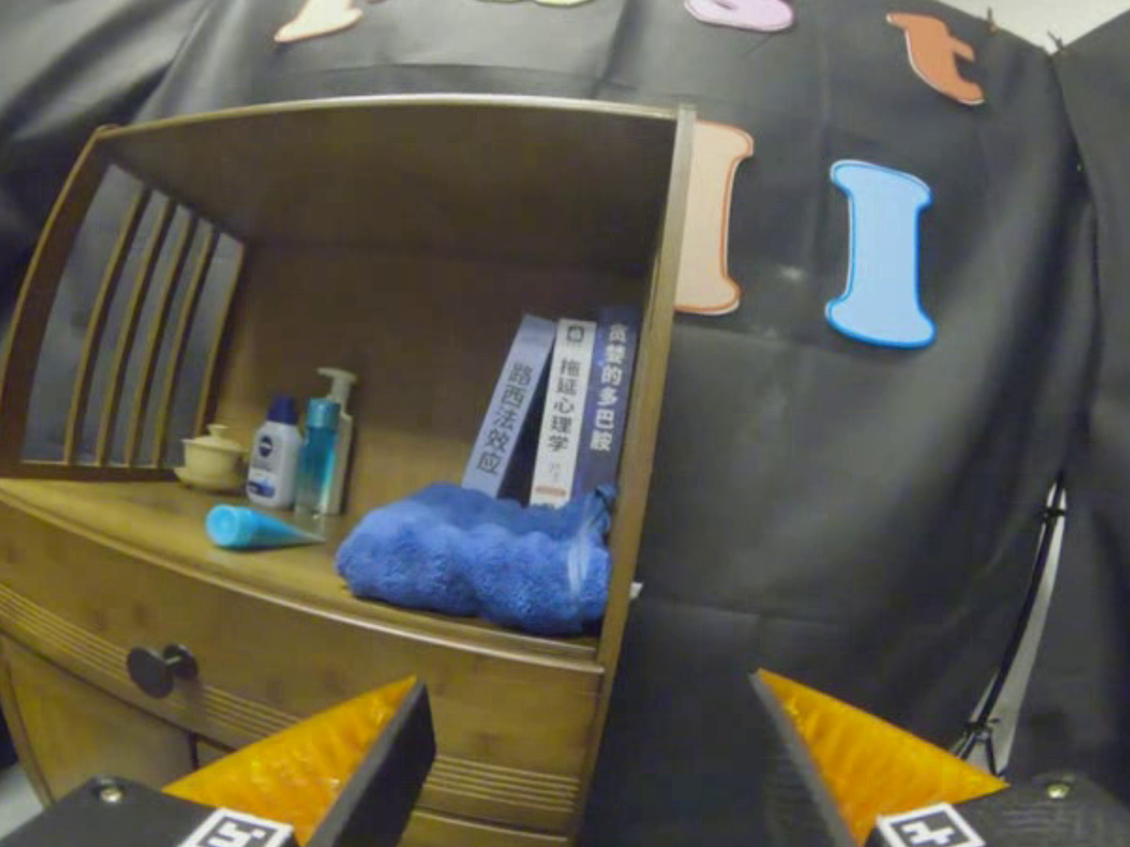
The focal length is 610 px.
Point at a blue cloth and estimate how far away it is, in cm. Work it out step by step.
Position in the image: (460, 553)
Opposite edges: (336, 553), (608, 562)
Size in the image = sqrt((608 - 336)^2 + (562 - 553)^2) = 272 px
Actual size: about 17.4 cm
Depth = focal length * actual size / size in the image = 610 * 17.4 / 272 = 39.0 cm
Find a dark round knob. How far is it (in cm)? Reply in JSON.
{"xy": [160, 665], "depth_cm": 31.0}
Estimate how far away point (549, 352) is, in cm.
60.1
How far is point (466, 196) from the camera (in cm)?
57.6
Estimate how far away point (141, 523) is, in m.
0.412
